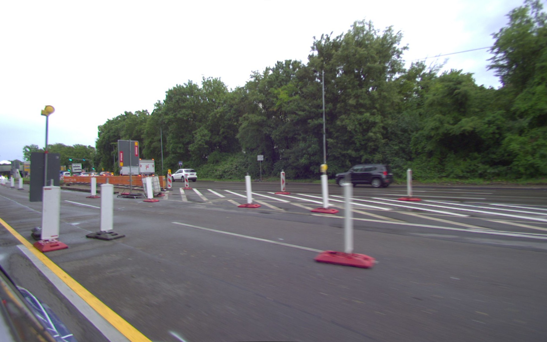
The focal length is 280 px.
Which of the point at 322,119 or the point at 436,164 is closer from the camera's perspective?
the point at 436,164

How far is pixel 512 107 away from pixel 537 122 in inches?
162

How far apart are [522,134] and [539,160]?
12.8ft

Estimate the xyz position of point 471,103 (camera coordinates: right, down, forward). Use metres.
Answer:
(14.75, -4.68, 20.68)

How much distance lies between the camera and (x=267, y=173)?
1363 inches

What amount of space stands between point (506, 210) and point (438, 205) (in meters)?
1.98

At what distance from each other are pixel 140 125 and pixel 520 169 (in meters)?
65.9

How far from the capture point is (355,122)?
24678 mm

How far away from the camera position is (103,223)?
352 inches

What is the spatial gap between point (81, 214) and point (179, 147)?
1483 inches

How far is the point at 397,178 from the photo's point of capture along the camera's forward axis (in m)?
19.3

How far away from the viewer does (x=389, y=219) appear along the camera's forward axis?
816 centimetres

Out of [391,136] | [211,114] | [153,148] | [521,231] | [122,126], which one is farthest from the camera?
[122,126]

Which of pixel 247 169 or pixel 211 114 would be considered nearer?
pixel 247 169

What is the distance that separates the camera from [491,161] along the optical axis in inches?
771

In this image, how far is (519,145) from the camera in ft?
58.0

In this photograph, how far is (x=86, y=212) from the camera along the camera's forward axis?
11.8m

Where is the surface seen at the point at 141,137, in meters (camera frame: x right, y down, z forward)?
(-27.89, -6.92, 62.13)

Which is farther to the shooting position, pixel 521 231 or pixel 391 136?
pixel 391 136

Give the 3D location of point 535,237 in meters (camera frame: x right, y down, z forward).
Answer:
(5.31, 1.31, 5.67)

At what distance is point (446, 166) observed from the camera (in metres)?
21.3

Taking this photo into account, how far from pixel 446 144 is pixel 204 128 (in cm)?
3320

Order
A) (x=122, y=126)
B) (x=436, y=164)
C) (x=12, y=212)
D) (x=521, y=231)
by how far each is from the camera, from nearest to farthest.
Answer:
(x=521, y=231) < (x=12, y=212) < (x=436, y=164) < (x=122, y=126)
